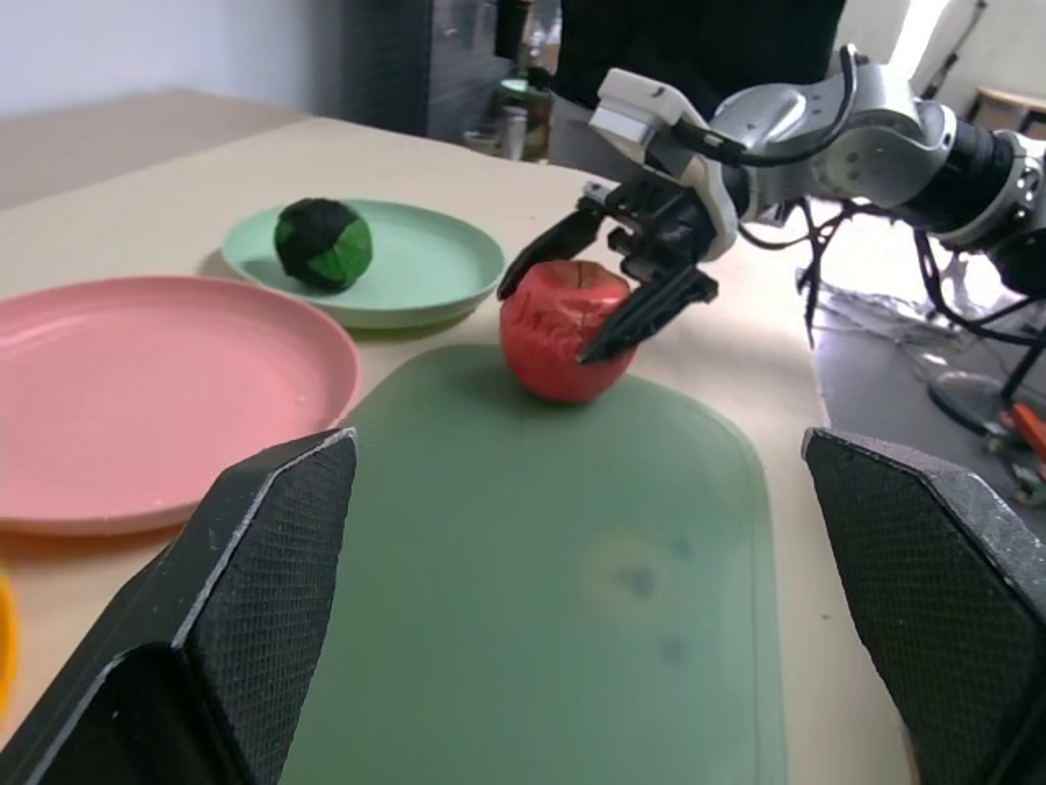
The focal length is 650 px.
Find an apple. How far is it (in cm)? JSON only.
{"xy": [561, 303], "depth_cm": 31.2}
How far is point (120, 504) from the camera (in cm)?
24.6
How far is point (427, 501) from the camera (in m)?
0.279
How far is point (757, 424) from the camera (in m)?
0.369
